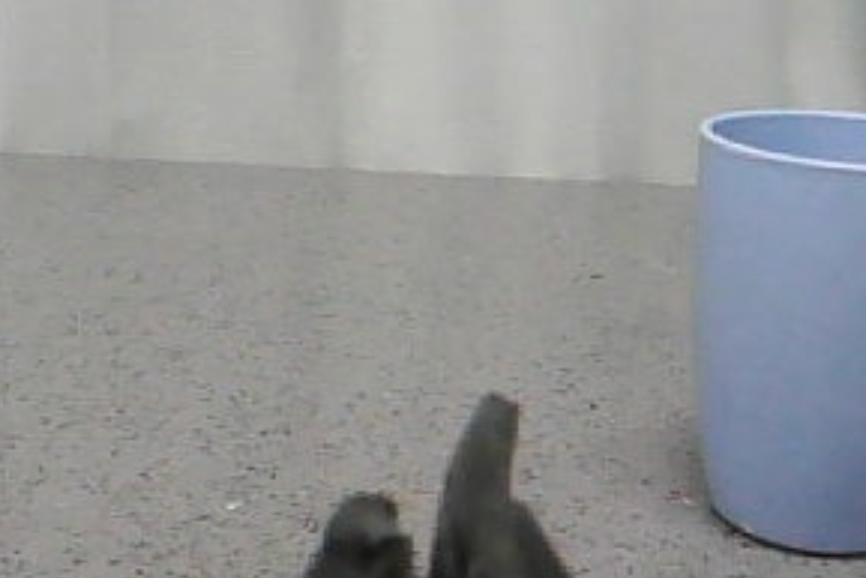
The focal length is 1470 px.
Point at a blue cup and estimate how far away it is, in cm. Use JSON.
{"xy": [843, 327], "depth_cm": 35.5}
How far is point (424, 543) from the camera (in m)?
0.376
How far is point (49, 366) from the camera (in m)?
0.490
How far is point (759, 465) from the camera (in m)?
0.380
